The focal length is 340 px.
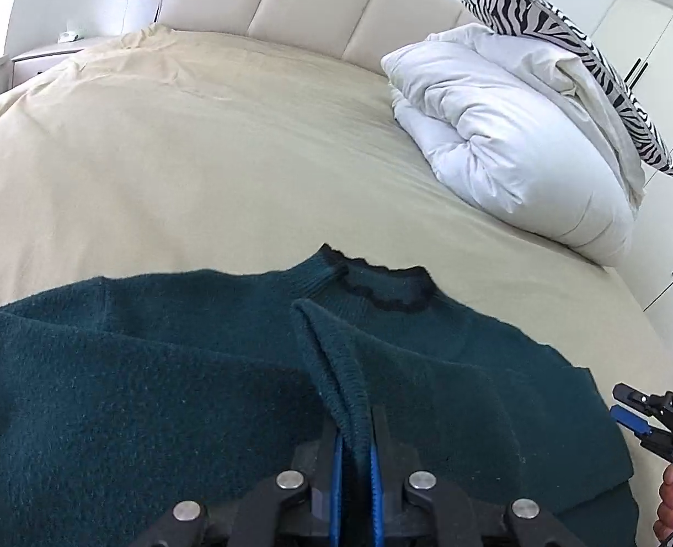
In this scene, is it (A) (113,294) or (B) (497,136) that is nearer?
(A) (113,294)

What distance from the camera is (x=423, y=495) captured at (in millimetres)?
64

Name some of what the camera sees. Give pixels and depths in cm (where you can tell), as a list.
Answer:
- zebra pillow (573,38)
- cream bed sheet (187,165): 27.4 cm
- folded white duvet (507,148): 42.2 cm
- dark teal sweater (132,413): 11.1 cm

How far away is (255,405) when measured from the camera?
139mm

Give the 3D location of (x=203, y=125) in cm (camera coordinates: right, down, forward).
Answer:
(-15.3, -17.8, 34.8)

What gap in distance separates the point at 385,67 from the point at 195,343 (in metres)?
0.730

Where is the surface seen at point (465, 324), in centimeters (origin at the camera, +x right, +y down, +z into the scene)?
(10.4, 3.9, 25.6)

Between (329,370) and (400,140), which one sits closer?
(329,370)

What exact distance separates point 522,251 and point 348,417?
0.447 m

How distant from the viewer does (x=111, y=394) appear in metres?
0.111

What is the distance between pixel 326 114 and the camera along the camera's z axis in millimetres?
568

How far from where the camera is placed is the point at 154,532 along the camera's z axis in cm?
4.9

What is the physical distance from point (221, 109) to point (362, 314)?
1.183ft

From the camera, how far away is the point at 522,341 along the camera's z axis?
0.890 feet

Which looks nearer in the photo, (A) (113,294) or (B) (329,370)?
(B) (329,370)

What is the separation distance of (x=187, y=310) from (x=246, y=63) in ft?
2.689

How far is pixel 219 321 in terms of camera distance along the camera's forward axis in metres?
0.169

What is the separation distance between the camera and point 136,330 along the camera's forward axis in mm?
139
